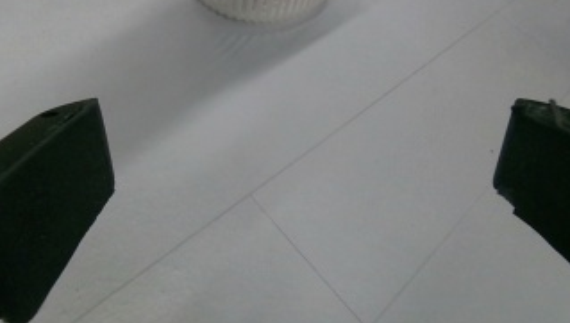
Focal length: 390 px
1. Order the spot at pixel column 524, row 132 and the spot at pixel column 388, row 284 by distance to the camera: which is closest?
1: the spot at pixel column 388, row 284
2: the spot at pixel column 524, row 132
2
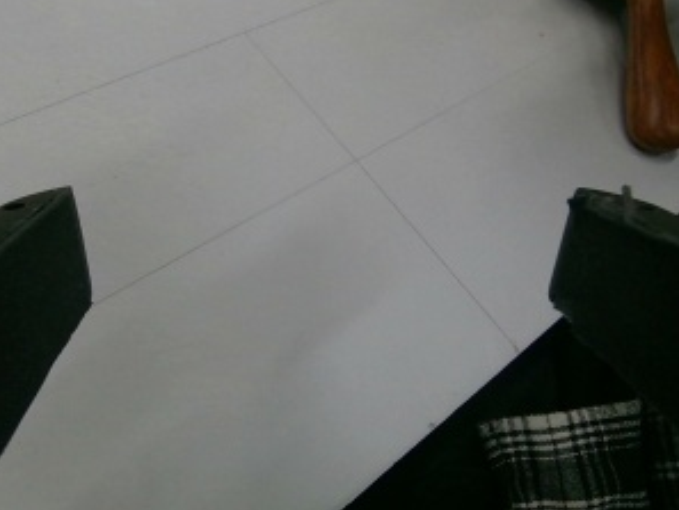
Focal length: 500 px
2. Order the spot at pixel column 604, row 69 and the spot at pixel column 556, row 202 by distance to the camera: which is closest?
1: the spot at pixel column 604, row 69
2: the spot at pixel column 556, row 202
2
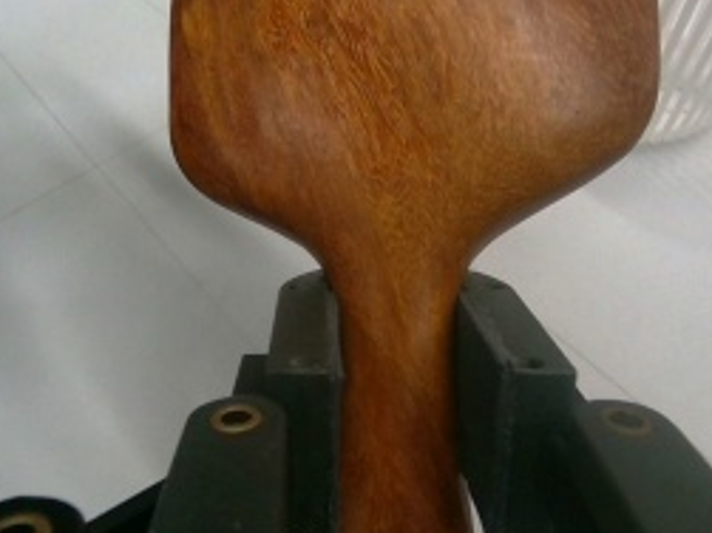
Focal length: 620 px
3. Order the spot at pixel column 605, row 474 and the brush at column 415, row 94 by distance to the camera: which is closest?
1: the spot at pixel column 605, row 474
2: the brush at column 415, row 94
1
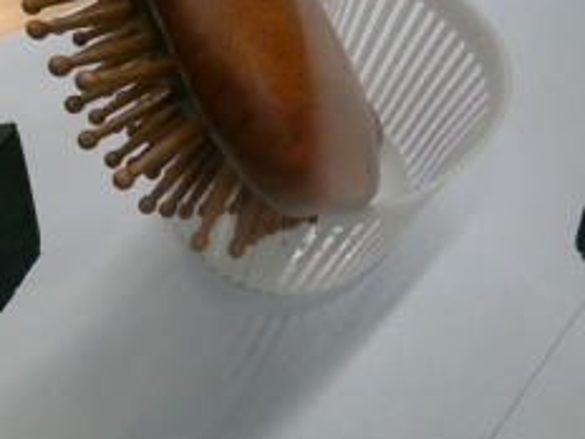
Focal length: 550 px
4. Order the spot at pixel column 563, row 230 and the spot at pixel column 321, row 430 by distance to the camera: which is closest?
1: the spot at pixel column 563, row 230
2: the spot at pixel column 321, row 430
2
